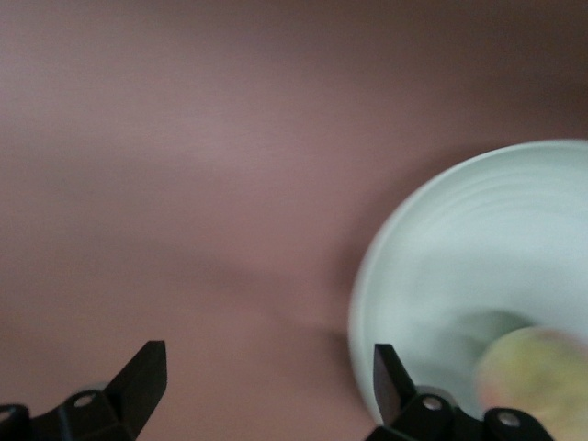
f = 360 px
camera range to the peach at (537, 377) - 8.0 inches
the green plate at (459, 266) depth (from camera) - 9.3 inches
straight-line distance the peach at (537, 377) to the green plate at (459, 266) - 2.9 inches
